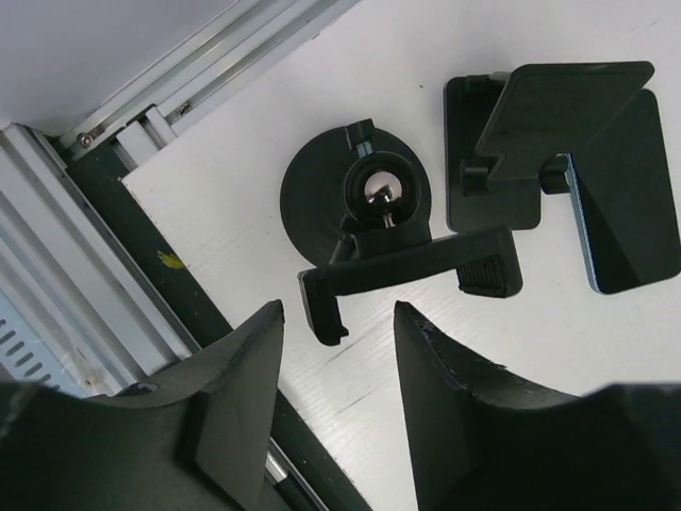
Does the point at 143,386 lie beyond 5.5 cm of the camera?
Yes.
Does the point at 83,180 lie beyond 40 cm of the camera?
No.
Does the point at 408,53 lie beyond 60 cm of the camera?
No.
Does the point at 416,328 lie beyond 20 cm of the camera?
No.
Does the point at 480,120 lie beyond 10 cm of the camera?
Yes.
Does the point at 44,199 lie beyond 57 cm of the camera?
No.
